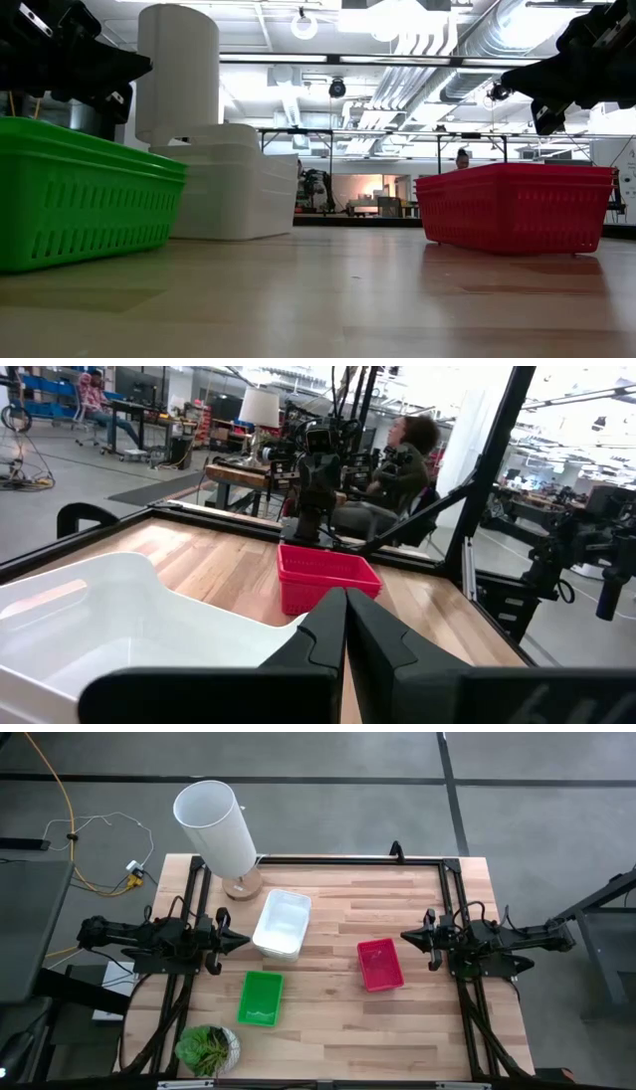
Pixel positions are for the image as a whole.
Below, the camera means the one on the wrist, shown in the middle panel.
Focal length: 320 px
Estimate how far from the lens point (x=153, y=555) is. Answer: The depth is 0.556 metres.
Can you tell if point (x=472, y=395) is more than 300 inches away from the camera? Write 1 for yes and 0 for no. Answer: 0
